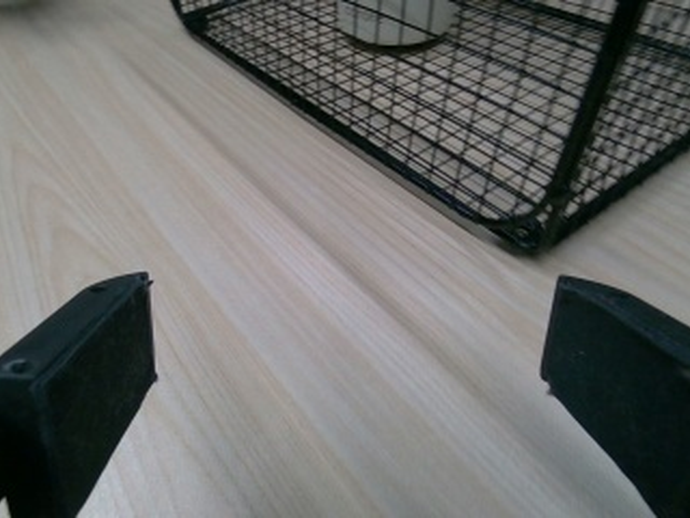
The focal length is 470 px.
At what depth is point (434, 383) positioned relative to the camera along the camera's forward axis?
0.156 metres

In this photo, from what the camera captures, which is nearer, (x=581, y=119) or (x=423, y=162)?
(x=581, y=119)

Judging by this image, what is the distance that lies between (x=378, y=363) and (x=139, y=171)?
0.520ft

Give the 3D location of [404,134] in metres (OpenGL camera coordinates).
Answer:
(0.031, 0.065, -0.250)

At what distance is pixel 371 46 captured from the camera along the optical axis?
1.037ft

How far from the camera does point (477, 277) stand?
18.6cm

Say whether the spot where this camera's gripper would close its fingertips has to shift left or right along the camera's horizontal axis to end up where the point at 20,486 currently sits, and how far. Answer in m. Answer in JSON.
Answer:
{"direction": "left", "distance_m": 0.041}

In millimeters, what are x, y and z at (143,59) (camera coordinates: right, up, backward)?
(-142, 140, -316)

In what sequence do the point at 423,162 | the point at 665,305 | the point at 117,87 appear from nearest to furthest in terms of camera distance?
the point at 665,305 < the point at 423,162 < the point at 117,87

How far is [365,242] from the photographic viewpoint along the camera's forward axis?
7.79 inches

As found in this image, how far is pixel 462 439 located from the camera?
0.143 meters

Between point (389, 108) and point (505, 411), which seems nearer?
point (505, 411)

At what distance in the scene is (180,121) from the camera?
26.2cm

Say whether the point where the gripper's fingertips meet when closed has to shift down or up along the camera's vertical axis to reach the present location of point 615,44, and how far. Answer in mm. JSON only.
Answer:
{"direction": "up", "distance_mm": 61}

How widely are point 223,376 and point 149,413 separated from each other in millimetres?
26

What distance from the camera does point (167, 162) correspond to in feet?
0.774

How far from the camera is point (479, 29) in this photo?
0.333 metres

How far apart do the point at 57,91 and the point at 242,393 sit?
10.13 inches

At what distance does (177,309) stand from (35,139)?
16.4cm

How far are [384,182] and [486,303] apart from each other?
3.07 inches

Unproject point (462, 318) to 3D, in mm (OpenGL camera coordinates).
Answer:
(42, -21, -173)

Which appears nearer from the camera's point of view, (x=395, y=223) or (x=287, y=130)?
(x=395, y=223)

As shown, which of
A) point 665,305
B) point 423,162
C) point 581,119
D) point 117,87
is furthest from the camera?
point 117,87

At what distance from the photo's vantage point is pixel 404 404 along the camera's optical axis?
0.492ft

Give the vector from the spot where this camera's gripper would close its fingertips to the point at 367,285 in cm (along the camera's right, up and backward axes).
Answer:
(1.0, -0.4, -7.0)

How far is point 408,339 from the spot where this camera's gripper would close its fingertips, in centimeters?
6.3

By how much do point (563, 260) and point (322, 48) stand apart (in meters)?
0.218
